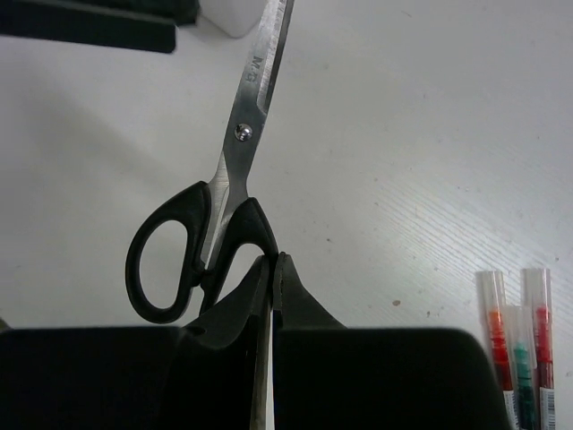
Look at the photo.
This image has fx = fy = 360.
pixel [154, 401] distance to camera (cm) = 3
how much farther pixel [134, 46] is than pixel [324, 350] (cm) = 12
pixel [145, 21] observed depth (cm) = 14
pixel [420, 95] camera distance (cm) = 30
